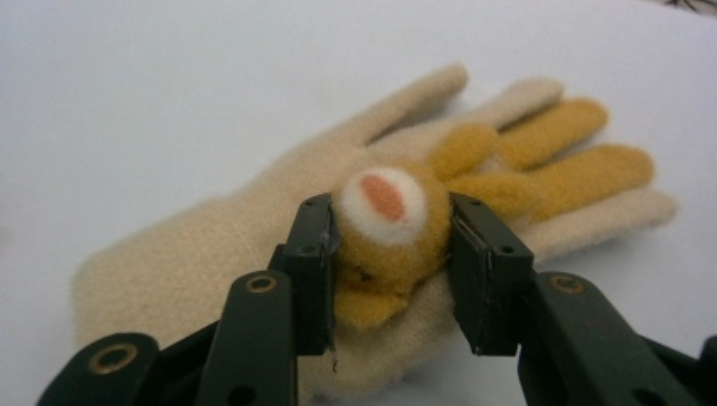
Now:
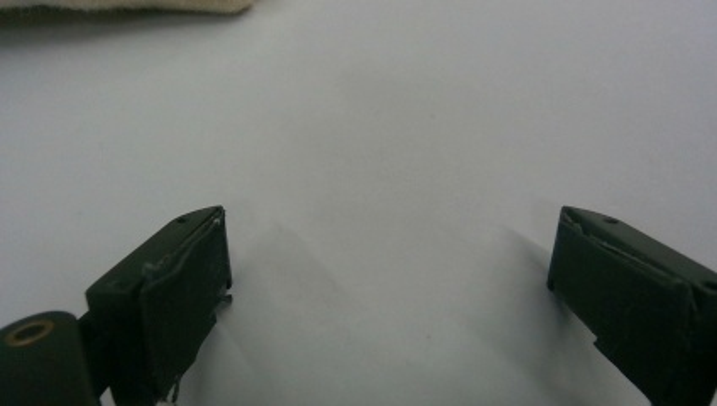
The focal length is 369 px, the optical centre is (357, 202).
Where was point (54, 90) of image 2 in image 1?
out of view
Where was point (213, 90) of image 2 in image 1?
out of view
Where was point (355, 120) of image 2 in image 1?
out of view
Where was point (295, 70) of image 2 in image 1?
out of view
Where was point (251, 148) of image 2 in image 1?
out of view
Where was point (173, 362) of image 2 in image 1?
on the gripper
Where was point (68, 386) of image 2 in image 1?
on the gripper
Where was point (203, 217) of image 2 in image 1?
on the gripper
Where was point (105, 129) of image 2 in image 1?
out of view
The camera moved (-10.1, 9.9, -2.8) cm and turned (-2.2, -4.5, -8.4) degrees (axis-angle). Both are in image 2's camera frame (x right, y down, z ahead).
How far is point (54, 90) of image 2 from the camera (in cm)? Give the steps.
Match in image 1: out of view, so can't triangulate
Depth by eye ≈ 13.3 cm
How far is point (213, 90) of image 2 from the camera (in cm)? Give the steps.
Match in image 1: out of view, so can't triangulate
Depth by eye ≈ 13.3 cm
